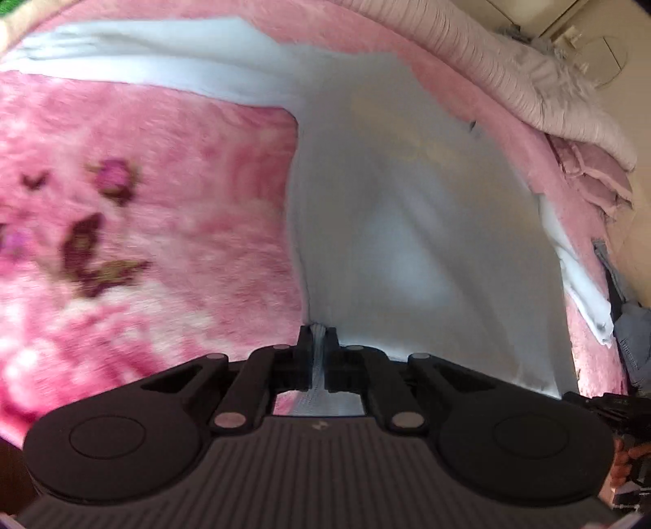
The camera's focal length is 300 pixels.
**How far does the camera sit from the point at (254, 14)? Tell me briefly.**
Close to 33.6cm.

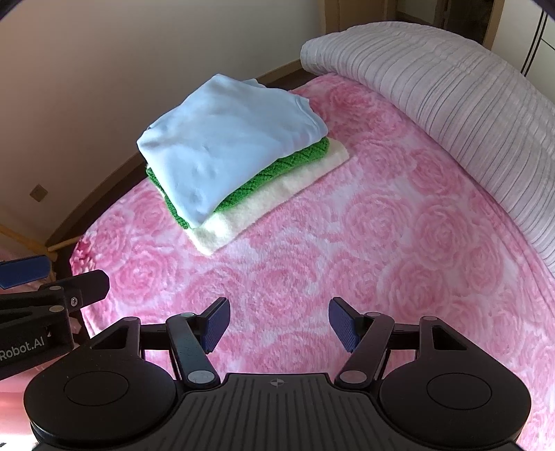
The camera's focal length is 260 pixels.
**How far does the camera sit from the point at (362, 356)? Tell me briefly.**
Close to 6.3cm.

